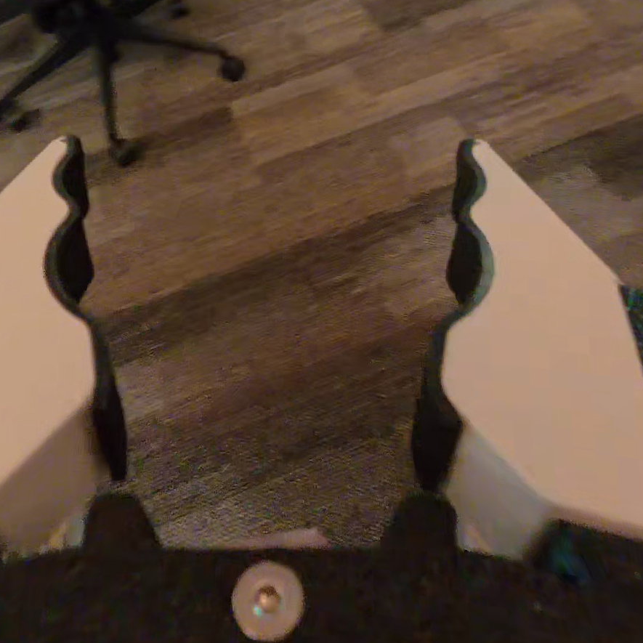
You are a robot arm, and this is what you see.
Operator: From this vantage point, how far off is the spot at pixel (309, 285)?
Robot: That's 123.3 cm.
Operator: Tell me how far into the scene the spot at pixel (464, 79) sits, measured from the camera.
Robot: Roughly 145.2 cm.
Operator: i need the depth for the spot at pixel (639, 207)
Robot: The depth is 125.2 cm.
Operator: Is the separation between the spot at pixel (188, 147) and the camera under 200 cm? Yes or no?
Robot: yes
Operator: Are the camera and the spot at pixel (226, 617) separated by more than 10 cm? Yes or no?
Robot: no
